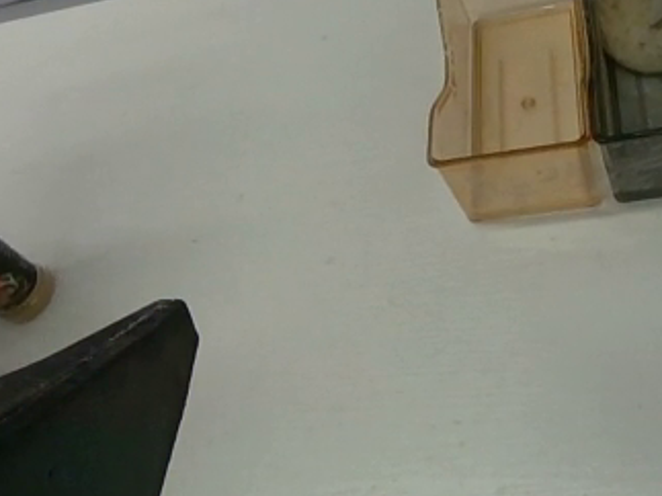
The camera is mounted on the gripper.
1. camera to the spot at pixel column 140, row 214 distance pls
Answer in meters.
About 0.54 metres.
2. Locate any tray with one point.
column 509, row 156
3. Say whether the spot at pixel column 497, row 287 is located less than 0.2 metres from the camera that shot this.
No.
